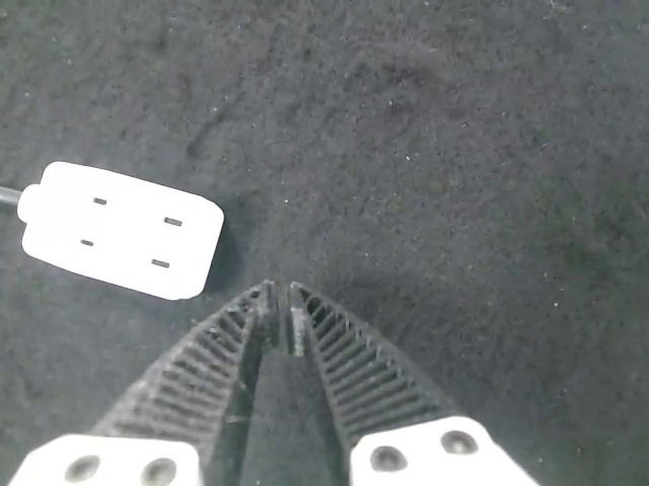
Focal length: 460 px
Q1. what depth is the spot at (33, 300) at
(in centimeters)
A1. 14.4

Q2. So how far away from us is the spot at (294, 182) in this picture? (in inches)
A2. 6.0

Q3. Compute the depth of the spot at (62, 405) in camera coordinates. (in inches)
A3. 5.5

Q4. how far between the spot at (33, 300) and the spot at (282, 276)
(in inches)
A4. 3.0

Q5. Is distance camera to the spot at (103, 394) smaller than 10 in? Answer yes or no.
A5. Yes

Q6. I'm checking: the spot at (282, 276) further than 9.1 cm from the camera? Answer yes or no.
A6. Yes

